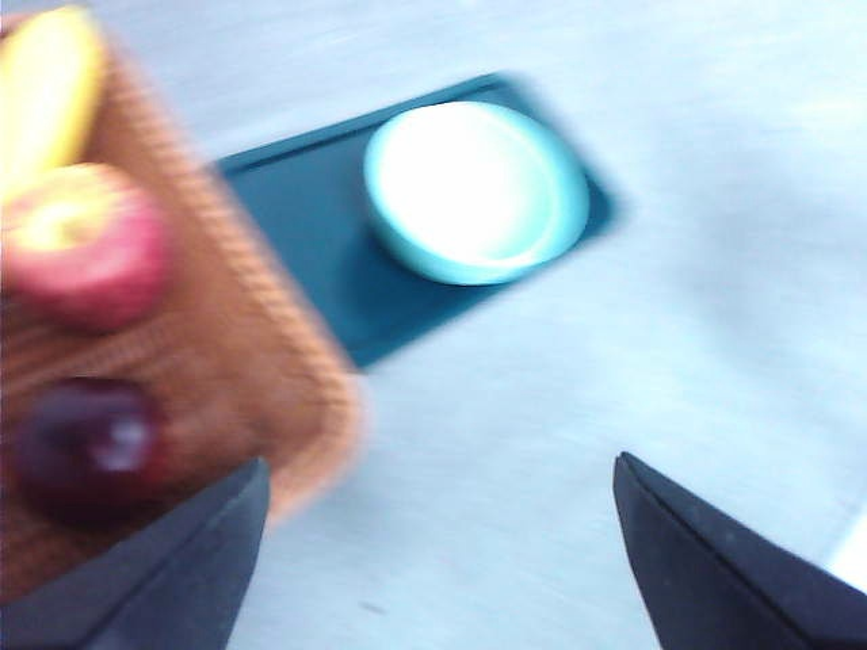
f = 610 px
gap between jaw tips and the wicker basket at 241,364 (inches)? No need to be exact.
8 in
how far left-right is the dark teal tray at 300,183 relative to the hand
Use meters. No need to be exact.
0.09 m to the left
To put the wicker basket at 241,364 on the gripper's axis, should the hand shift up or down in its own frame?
down
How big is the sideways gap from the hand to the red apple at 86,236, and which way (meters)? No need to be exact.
0.15 m to the left
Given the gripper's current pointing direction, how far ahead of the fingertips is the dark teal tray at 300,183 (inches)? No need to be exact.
12 in
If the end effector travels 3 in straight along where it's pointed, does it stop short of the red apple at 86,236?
yes
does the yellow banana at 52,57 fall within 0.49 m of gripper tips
yes
